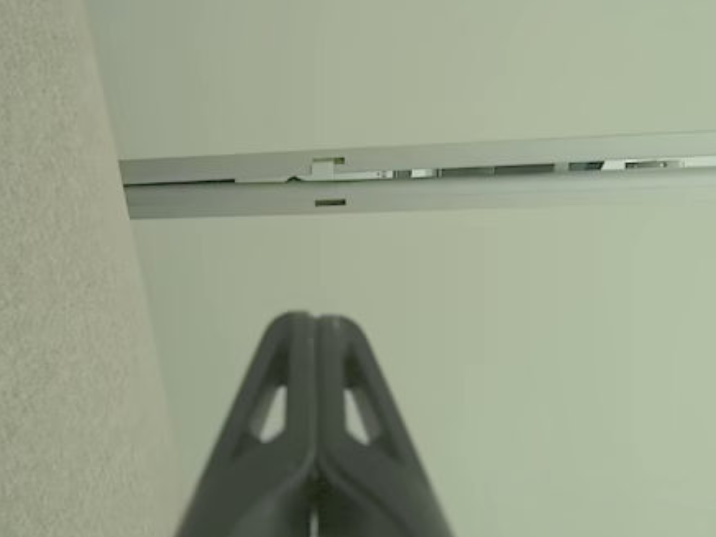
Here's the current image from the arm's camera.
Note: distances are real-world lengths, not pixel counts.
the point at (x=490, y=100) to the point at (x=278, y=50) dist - 8.2 in.
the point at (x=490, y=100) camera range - 31.2 in.
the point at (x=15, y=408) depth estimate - 12.0 in.
